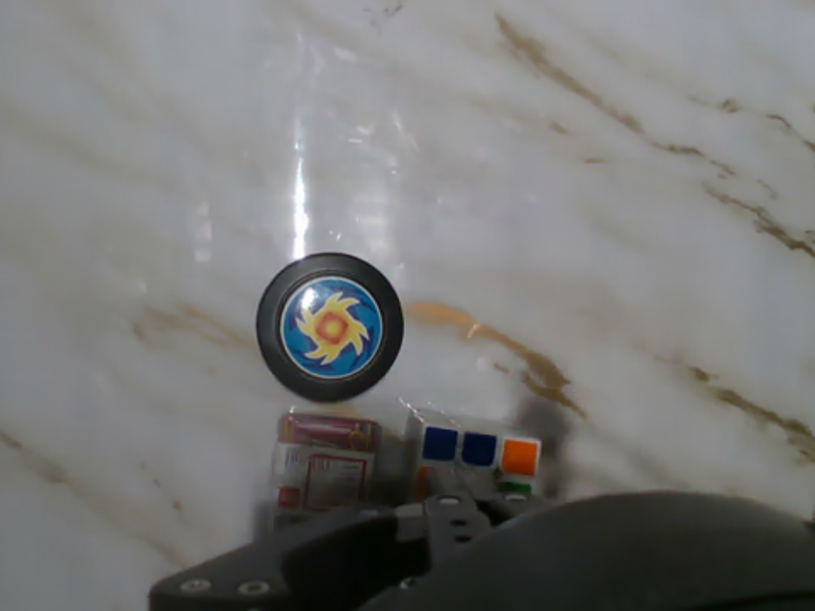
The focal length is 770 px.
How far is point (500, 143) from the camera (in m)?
0.40
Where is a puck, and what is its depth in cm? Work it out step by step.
Location: (330, 316)
Edges: (330, 253), (330, 401)
Size in the image = 401 - 253 = 148 px
Actual size ≈ 7.4 cm
Distance from the camera = focal length · actual size / size in the image = 770 · 7.4 / 148 = 38.5 cm
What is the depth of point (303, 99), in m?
0.40
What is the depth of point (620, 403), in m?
0.41
